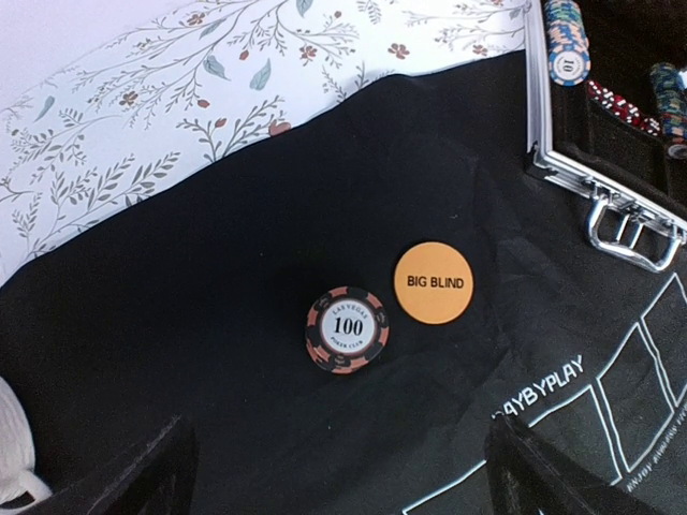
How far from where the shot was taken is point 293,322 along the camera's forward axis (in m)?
0.202

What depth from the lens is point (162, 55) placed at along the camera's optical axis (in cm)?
24.2

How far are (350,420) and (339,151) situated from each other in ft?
0.533

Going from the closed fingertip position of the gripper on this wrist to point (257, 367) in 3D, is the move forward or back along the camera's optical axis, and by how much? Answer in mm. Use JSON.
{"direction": "forward", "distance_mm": 102}

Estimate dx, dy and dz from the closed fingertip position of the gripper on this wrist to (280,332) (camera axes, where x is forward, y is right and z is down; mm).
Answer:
(107, -34, -7)

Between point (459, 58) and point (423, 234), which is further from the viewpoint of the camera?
point (459, 58)

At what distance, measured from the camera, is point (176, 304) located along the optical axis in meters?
0.200

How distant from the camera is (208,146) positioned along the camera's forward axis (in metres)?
0.225

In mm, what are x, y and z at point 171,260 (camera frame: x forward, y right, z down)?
(206, -103, 4)

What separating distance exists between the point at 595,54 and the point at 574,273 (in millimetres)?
239

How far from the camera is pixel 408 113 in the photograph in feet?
0.774

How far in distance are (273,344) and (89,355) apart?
122 mm

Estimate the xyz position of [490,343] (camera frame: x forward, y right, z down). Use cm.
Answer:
(20.6, 9.1, 5.5)

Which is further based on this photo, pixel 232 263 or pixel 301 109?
pixel 301 109

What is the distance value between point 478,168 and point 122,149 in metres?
0.248

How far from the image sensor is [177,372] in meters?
0.191

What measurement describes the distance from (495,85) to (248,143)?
194 millimetres

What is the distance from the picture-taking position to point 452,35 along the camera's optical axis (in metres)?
0.263

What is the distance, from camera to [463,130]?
0.237 m

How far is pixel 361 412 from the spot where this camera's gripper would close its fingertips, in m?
0.107

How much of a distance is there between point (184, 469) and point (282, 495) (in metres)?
0.126

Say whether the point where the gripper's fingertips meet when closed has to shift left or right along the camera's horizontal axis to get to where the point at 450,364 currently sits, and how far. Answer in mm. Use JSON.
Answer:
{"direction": "right", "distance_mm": 64}

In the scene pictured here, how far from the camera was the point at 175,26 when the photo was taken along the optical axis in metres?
0.250

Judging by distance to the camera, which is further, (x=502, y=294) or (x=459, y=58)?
(x=459, y=58)

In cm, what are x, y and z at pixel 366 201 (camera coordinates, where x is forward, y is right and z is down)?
(22.1, 1.6, -3.2)
